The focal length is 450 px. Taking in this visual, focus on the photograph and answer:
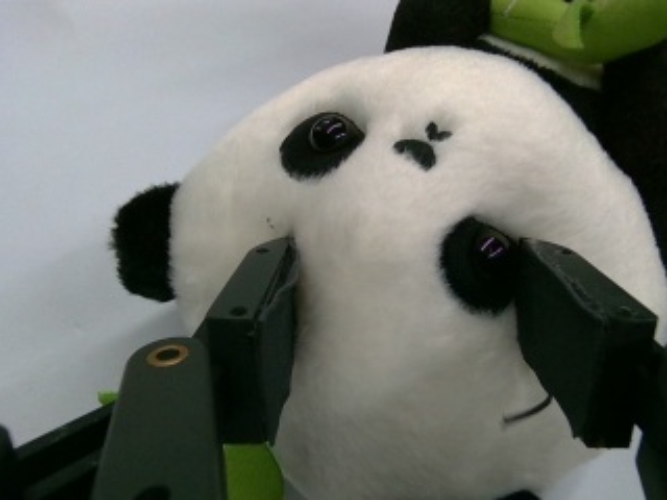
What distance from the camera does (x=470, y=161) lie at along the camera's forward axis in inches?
3.85

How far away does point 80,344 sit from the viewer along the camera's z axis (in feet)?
0.52

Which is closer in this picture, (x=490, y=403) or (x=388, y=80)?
(x=490, y=403)

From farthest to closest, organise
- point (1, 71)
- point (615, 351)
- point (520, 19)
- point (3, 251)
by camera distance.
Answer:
point (1, 71), point (3, 251), point (520, 19), point (615, 351)

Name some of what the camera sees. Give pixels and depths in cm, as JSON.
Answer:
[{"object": "panda toy", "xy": [428, 282], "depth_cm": 10.1}, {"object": "green leaves", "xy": [615, 26], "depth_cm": 12.3}]

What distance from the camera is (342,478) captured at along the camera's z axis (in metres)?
0.10

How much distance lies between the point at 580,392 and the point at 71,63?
28.0 centimetres

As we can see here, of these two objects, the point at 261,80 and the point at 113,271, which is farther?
the point at 261,80

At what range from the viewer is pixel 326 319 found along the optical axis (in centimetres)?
10.0

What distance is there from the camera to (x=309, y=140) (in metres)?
0.10

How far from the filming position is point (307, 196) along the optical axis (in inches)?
4.18

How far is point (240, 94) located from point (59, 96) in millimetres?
88

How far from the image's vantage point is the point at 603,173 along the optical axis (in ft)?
0.31

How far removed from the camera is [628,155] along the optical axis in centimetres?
13.2

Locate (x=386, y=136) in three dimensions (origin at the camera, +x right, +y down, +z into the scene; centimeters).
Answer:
(1.4, -2.9, 11.6)

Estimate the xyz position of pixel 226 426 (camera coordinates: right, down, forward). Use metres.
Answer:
(-0.017, 0.029, 0.075)

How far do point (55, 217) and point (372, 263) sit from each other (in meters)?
0.15

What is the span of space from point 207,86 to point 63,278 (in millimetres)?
137
